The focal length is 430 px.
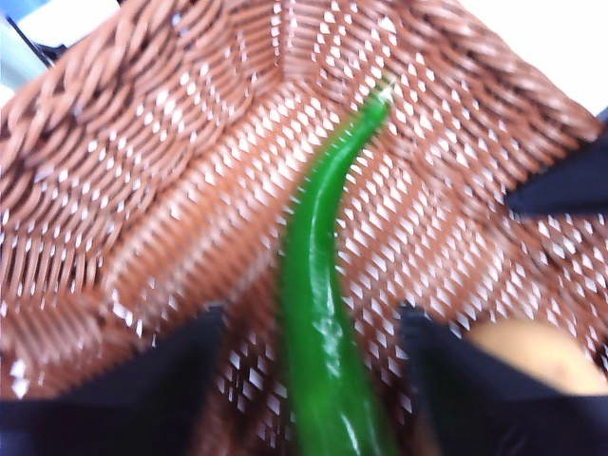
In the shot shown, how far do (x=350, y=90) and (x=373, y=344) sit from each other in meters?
0.12

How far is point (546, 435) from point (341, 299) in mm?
84

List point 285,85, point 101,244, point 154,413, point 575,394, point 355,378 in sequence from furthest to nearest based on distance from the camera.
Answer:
1. point 285,85
2. point 101,244
3. point 355,378
4. point 154,413
5. point 575,394

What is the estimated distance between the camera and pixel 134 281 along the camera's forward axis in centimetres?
19.5

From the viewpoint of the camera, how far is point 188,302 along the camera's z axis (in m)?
0.19

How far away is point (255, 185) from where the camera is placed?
0.21 m

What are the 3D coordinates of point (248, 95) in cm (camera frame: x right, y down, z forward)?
(-3.0, -6.4, 20.8)

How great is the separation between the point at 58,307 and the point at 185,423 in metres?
0.09

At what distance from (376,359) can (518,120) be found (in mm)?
113

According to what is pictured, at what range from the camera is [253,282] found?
0.19m

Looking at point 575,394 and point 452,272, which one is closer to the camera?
point 575,394

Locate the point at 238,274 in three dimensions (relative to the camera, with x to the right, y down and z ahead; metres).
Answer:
(-0.033, 0.020, 0.194)

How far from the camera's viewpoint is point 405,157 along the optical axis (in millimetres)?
213

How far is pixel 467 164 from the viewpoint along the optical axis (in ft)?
0.64

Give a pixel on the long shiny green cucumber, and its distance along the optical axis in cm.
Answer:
[318, 322], 14.2 cm

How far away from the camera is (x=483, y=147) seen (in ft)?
0.61

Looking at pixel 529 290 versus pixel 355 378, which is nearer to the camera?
pixel 355 378

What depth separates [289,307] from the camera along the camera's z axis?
148 millimetres
